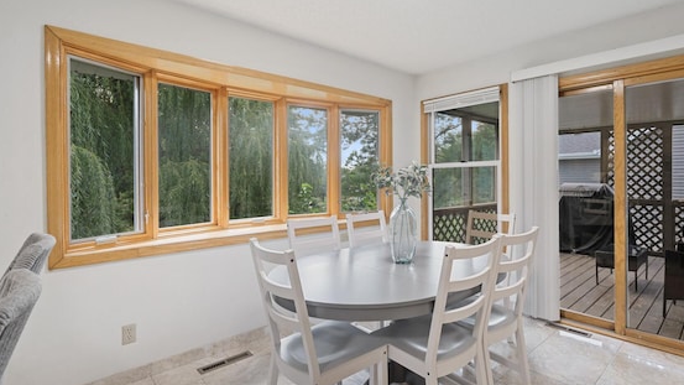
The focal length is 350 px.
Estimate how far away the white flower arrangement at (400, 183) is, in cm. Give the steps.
Opposite edges: (372, 184), (429, 177)
True size ~ 37.2 cm
Apparent size = sqrt((429 - 372)**2 + (184 - 177)**2) = 57 px
Depth = focal length * true size / apparent size = 350 * 37.2 / 57 = 228.4 cm
